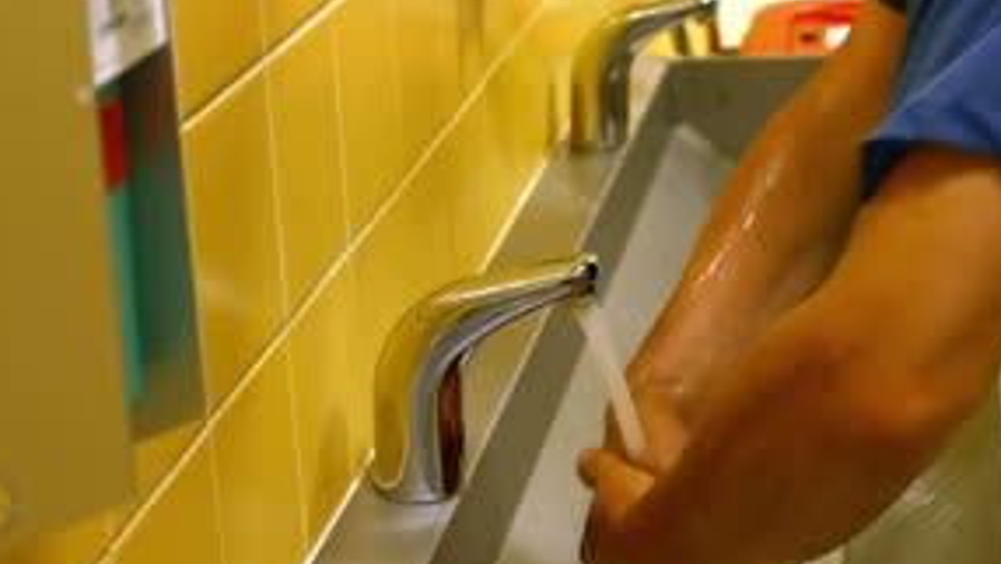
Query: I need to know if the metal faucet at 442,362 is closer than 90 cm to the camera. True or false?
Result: False
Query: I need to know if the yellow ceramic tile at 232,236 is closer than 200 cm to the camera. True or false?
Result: True
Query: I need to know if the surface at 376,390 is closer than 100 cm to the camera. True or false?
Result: False
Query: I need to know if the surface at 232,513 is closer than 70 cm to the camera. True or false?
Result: False
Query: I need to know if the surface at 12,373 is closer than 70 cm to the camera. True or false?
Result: False
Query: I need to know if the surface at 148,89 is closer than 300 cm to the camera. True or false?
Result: True
